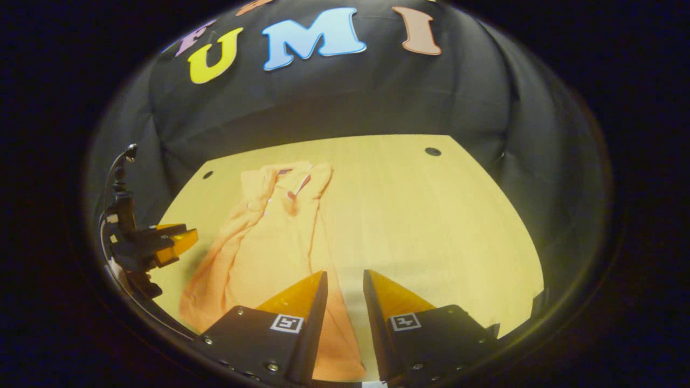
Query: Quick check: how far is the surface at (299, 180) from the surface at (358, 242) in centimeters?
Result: 23.8
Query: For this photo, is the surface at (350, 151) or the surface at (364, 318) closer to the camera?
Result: surface at (364, 318)
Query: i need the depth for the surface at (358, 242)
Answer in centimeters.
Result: 29.1
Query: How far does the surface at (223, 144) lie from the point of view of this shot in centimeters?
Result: 61.8
